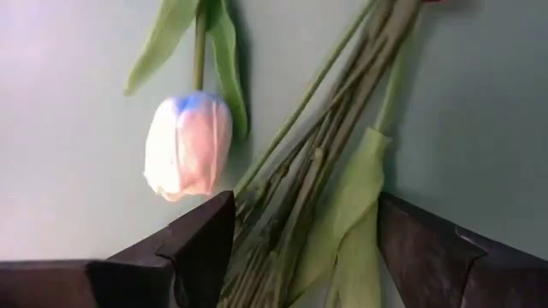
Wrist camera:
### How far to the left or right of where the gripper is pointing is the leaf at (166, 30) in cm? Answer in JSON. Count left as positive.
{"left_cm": 5.7}

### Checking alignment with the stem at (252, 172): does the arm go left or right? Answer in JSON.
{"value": "left"}

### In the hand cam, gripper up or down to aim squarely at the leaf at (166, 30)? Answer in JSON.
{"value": "up"}

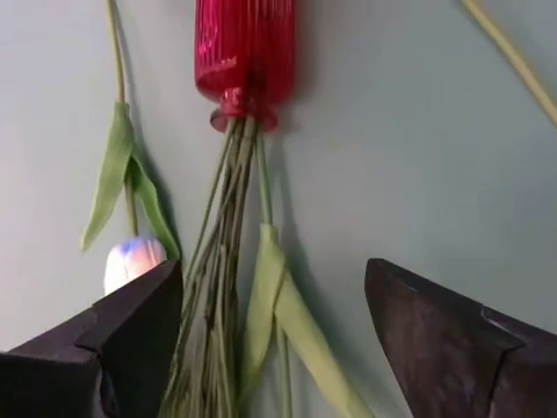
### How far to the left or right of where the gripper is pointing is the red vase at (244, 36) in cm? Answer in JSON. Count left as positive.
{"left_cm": 0.8}

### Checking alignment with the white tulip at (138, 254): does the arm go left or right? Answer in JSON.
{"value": "left"}

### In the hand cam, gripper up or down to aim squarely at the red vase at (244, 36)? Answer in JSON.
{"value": "up"}

